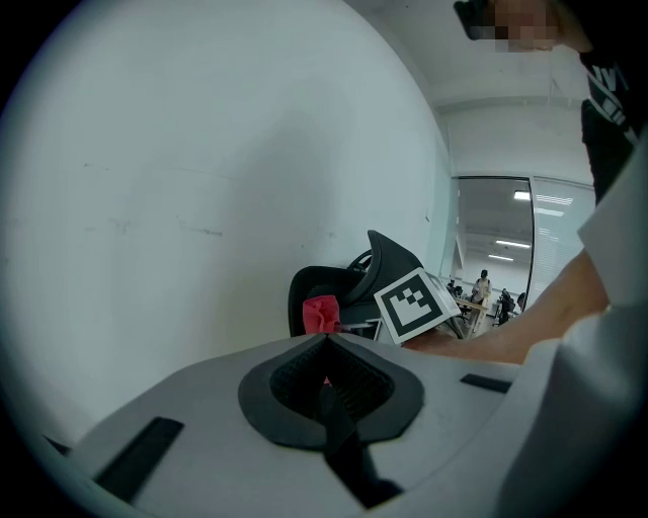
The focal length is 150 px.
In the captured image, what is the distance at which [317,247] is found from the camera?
38.1 centimetres

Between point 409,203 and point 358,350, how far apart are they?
79.8 cm

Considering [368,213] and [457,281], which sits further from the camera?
[457,281]

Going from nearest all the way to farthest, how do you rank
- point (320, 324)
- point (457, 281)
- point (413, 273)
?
point (413, 273), point (320, 324), point (457, 281)

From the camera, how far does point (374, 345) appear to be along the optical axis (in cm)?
8.8

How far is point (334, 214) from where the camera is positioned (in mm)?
401

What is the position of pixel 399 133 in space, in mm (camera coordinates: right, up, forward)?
(357, 606, 568)

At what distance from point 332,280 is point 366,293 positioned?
109 mm

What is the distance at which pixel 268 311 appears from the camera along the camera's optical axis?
0.32 m

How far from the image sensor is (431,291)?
0.462 feet

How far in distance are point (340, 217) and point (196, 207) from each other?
0.34 m

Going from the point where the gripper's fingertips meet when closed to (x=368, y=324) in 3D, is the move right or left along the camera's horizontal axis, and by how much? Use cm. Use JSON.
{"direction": "right", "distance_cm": 4.8}

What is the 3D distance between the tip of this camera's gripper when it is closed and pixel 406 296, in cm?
9.4

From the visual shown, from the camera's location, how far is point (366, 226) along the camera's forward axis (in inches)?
19.22

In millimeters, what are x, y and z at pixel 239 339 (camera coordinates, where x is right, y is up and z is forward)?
(-181, -172, 278)

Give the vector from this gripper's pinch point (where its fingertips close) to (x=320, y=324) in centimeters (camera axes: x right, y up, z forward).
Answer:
(-1.6, -5.7, 13.5)

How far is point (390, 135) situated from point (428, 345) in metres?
0.76

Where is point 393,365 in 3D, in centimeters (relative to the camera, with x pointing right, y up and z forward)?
(3.3, -5.3, 6.2)

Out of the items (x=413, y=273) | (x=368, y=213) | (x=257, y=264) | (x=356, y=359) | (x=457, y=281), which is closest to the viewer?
(x=356, y=359)

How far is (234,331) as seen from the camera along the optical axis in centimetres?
27.1

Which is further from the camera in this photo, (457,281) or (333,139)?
(457,281)

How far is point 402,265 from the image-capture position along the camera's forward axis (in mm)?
422

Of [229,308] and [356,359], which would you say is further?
[229,308]

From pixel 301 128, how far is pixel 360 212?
290 mm

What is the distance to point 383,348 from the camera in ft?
0.27

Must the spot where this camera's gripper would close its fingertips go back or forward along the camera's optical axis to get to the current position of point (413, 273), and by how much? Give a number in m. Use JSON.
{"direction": "forward", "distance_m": 0.050}

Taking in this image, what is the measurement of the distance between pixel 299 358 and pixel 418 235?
0.94m
